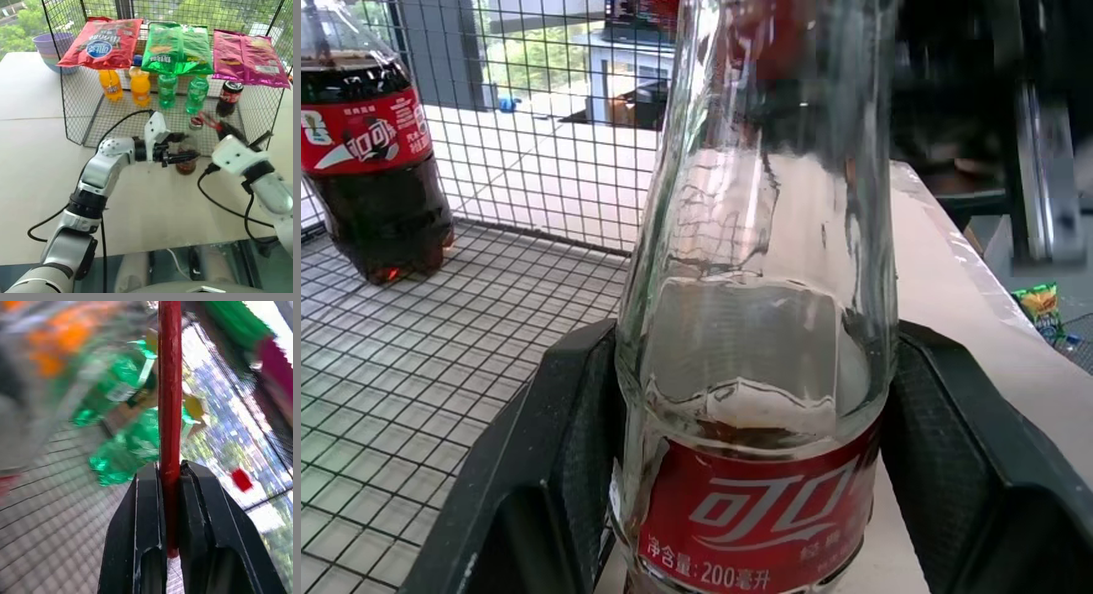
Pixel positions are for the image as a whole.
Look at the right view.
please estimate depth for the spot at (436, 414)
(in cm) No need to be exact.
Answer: 20 cm
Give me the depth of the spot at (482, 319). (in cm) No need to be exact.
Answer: 26 cm
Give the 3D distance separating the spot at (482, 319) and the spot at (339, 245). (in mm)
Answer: 87 mm
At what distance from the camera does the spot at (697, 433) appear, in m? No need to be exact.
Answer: 0.07 m
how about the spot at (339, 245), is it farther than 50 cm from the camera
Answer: no
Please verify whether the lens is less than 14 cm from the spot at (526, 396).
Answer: yes
